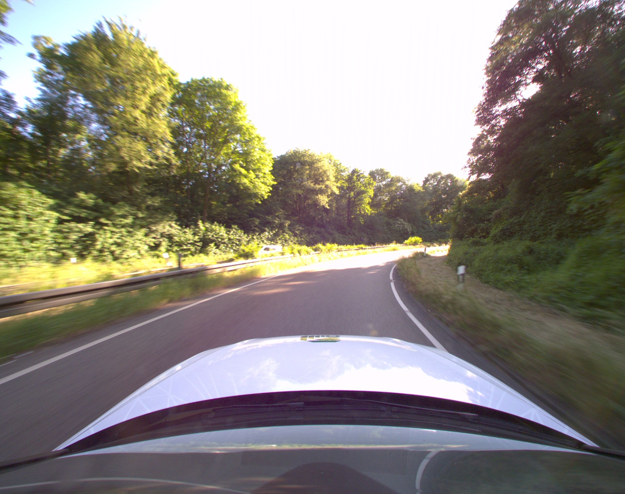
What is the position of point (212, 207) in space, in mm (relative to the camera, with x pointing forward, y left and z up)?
(28429, 11659, 4536)

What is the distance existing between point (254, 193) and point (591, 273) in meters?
28.6

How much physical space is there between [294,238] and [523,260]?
29.9 meters

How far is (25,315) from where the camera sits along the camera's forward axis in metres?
3.95

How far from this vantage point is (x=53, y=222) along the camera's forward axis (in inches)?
596

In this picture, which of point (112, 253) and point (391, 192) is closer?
point (112, 253)

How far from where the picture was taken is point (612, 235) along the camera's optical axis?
698 cm

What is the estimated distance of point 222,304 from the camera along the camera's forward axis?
594cm

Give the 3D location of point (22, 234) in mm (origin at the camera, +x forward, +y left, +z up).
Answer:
(13613, 15945, 691)

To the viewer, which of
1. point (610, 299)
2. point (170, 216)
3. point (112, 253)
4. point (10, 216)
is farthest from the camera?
point (170, 216)

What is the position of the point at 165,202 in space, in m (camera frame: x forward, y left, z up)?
(24.94, 15.00, 4.54)

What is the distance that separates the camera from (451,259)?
651 inches

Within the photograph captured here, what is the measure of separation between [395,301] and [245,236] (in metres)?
24.5

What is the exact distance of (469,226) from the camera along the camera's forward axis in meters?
23.4

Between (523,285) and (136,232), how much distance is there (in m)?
23.1

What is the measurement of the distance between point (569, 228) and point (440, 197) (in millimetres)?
68903

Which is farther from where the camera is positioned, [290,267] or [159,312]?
[290,267]

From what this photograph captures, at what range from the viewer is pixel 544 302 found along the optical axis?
6237 mm

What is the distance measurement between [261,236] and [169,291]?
82.1ft

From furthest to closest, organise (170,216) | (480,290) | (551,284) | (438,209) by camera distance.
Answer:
(438,209) → (170,216) → (480,290) → (551,284)

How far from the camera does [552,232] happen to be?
1204cm

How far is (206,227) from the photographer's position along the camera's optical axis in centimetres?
2600

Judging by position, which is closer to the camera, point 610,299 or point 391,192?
point 610,299
